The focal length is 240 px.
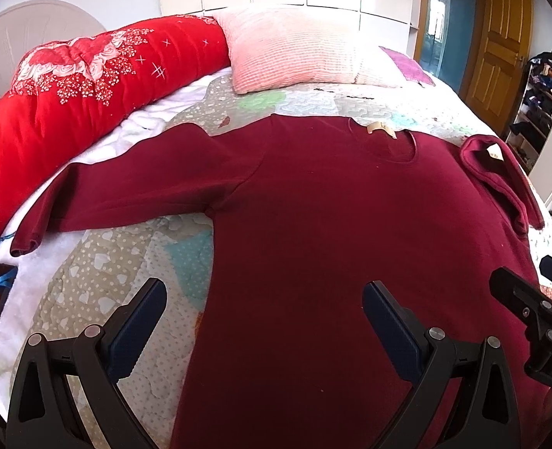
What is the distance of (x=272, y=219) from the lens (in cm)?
19.9

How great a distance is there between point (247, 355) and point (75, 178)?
0.310 m

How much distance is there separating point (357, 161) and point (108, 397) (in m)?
0.284

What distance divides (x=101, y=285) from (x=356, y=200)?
0.245 metres

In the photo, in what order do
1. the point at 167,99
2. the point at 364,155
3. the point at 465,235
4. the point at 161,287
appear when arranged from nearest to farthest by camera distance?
the point at 161,287
the point at 465,235
the point at 364,155
the point at 167,99

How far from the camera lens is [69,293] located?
15.0cm

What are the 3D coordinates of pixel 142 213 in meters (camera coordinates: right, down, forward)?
(-0.130, -0.010, 0.206)

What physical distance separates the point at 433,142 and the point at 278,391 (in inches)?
14.96

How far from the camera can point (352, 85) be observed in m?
0.448

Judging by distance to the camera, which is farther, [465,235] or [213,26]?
[213,26]

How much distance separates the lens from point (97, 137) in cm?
31.1

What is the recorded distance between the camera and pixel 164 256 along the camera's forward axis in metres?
0.188

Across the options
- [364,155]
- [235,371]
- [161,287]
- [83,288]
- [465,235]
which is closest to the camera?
[161,287]

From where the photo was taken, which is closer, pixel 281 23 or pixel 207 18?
pixel 281 23

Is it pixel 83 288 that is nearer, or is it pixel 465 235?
pixel 83 288

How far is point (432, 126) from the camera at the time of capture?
1.130 feet

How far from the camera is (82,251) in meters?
0.179

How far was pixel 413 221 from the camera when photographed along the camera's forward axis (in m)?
0.204

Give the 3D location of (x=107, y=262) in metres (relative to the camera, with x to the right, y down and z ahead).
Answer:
(-0.151, 0.035, 0.174)

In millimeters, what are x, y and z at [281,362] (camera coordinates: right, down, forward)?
(5, 83, 128)

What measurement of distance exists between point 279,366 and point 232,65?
481mm

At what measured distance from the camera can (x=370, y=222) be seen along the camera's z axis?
20.1 centimetres

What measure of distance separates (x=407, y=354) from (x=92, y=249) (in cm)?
25.2
